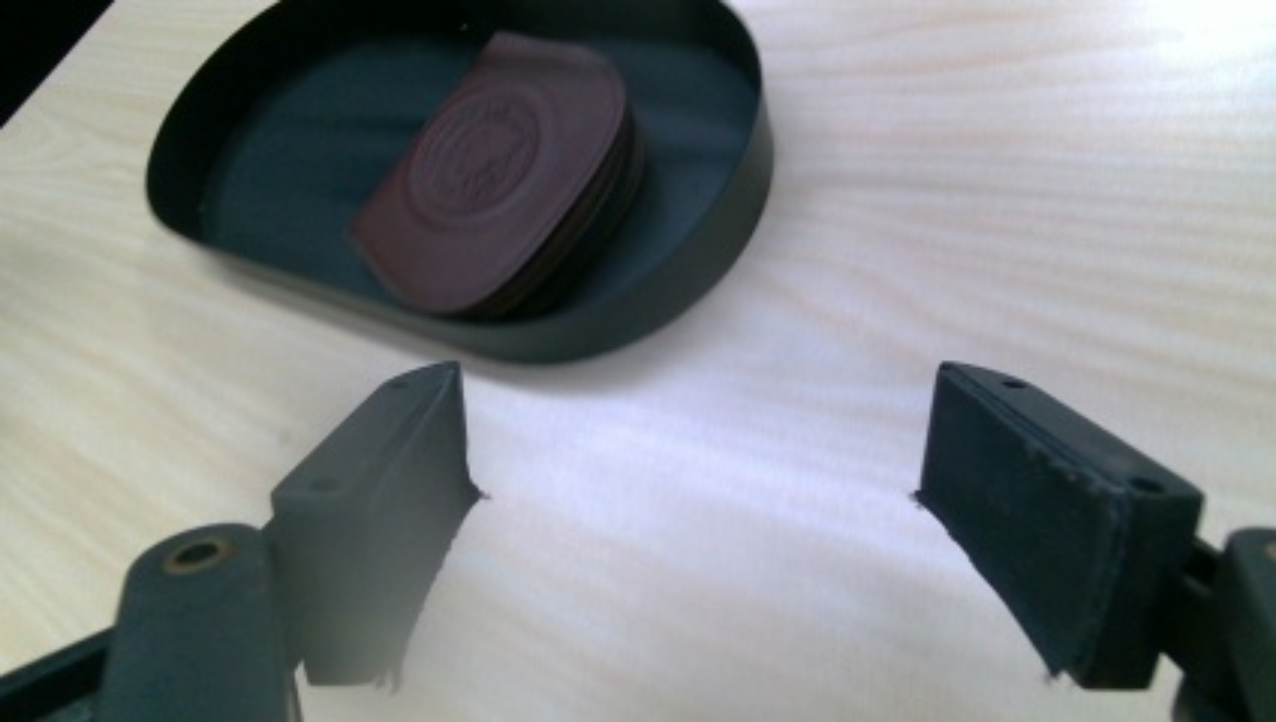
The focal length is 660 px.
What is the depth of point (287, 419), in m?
0.244
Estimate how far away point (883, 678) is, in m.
0.152
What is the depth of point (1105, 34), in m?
0.204
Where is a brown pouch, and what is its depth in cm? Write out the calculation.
Position in the image: (486, 221)
Edge pixels: (419, 307), (606, 64)
Size in the image = sqrt((606 - 419)^2 + (307 - 64)^2) = 307 px
Real size ≈ 10.3 cm
Depth = focal length * real size / size in the image = 660 * 10.3 / 307 = 22.1 cm
